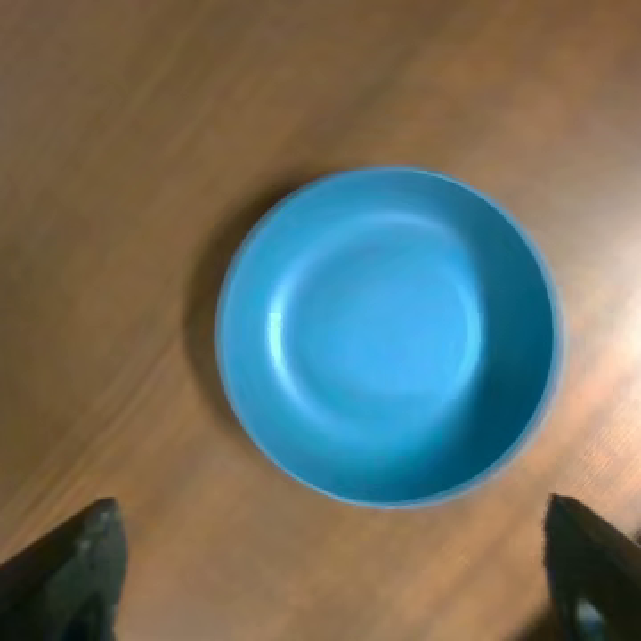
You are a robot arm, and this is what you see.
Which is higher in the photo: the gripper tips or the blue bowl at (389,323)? the blue bowl at (389,323)
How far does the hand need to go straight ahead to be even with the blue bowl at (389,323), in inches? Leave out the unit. 11.1
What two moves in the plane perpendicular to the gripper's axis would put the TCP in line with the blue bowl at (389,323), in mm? 43 to the right and 93 down
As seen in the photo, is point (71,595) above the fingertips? no
